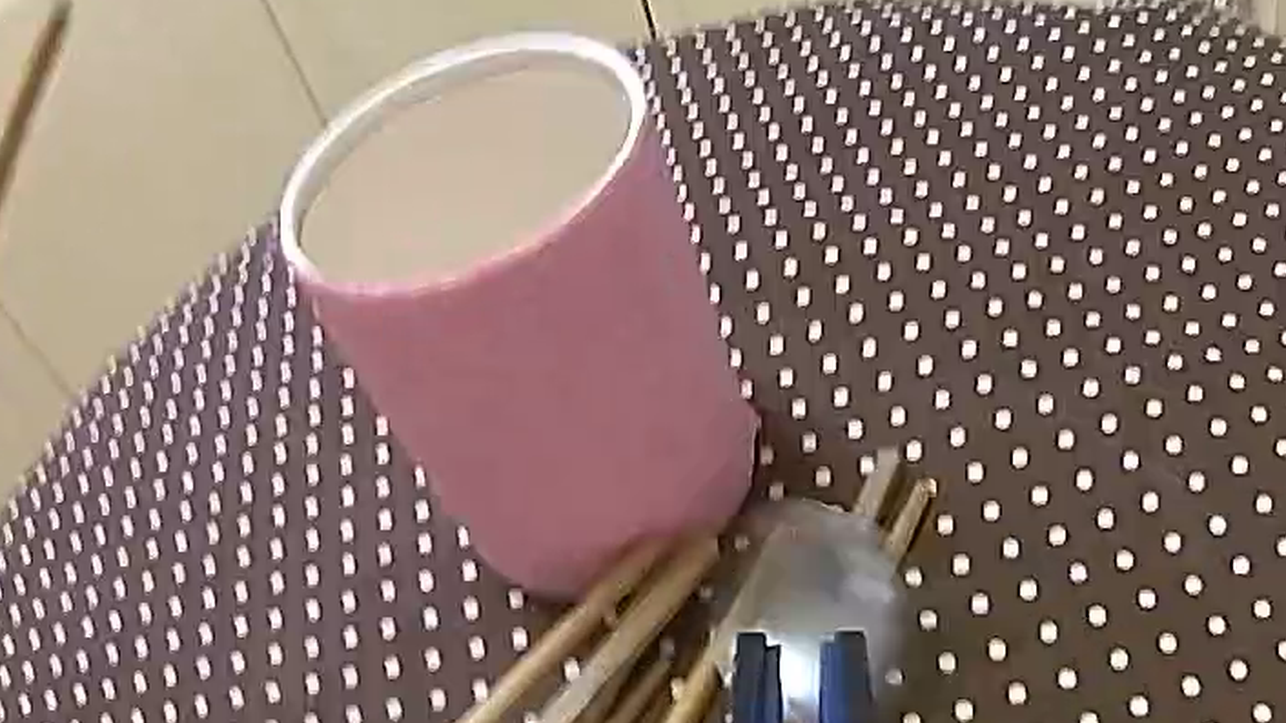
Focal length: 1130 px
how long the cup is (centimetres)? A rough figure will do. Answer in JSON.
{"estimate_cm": 12}

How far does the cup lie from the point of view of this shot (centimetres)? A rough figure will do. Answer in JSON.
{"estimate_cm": 24}

